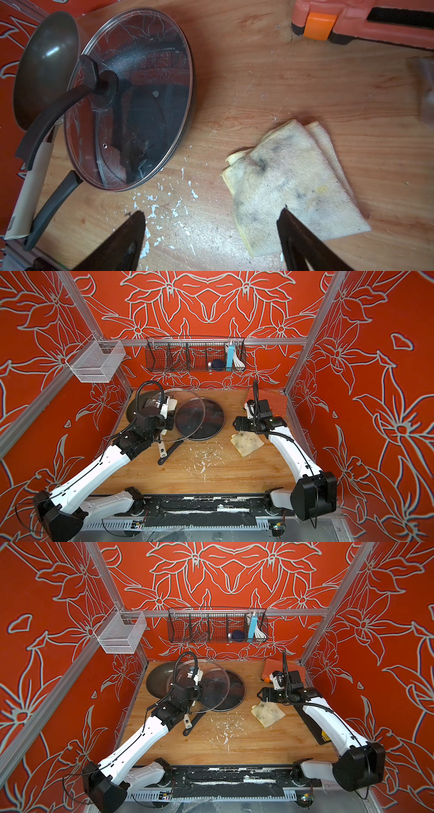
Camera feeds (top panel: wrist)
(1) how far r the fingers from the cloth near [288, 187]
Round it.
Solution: 17 cm
